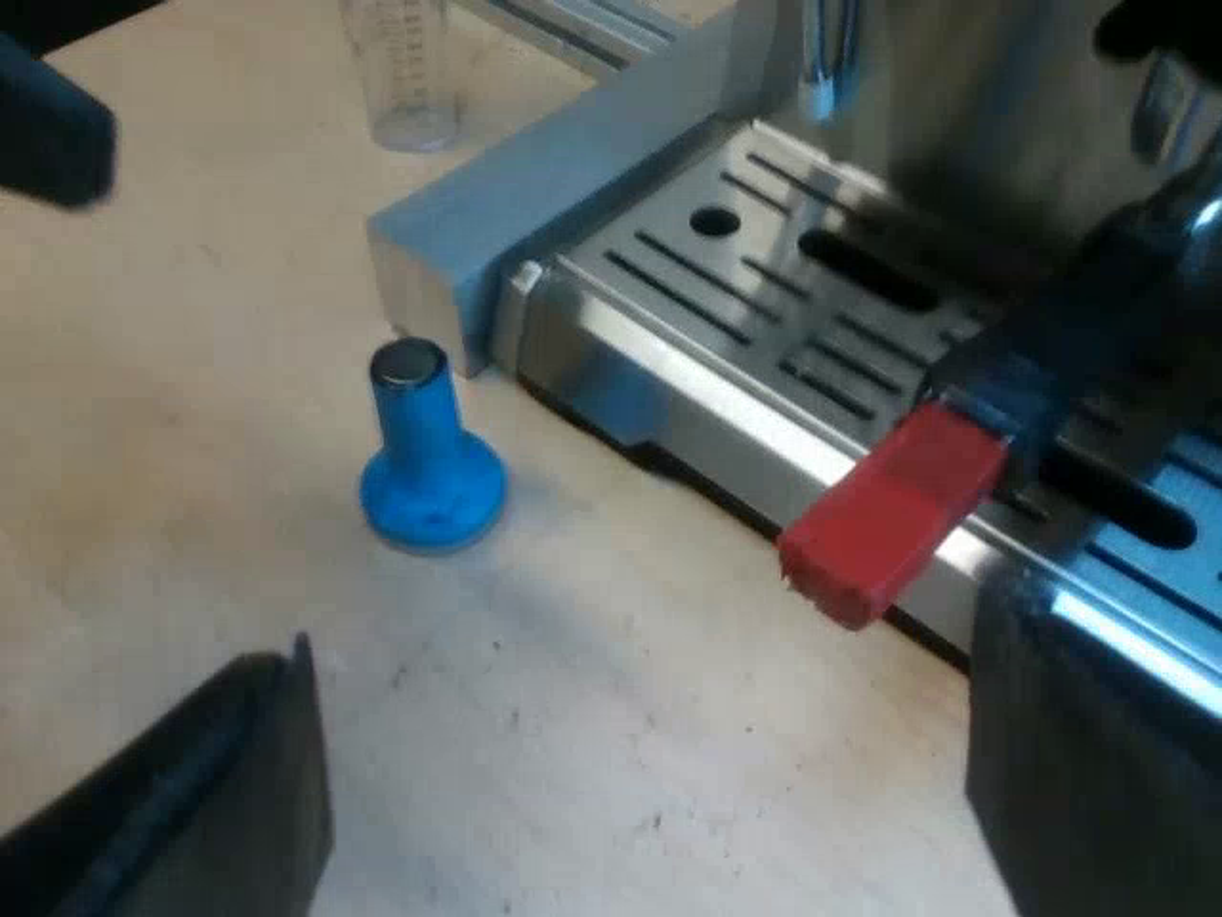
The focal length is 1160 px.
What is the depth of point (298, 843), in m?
0.10
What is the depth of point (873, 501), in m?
0.27
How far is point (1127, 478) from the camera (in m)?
0.38
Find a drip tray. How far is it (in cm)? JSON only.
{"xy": [800, 287], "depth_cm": 43.8}
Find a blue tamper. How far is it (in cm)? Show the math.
Pixel: (430, 469)
Endpoints: (433, 342), (433, 553)
Span in the image = 553 - 342 = 211 px
Physical span ≈ 7.7 cm
Depth = focal length * physical span / span in the image = 1160 * 7.7 / 211 = 42.3 cm
